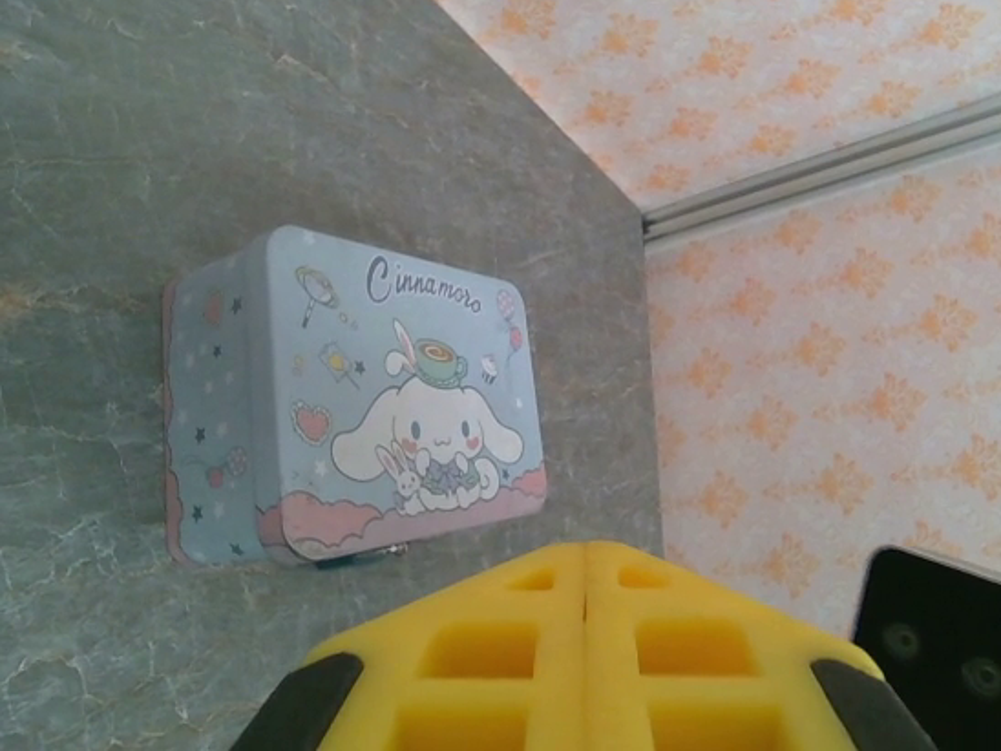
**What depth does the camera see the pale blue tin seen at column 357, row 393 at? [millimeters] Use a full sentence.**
Measured from the camera, the pale blue tin seen at column 357, row 393 is 293 millimeters away.

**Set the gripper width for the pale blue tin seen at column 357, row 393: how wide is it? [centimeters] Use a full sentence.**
The width across the pale blue tin seen at column 357, row 393 works out to 12.8 centimeters.

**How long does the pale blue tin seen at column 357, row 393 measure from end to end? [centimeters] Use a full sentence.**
The overall length of the pale blue tin seen at column 357, row 393 works out to 18.3 centimeters.

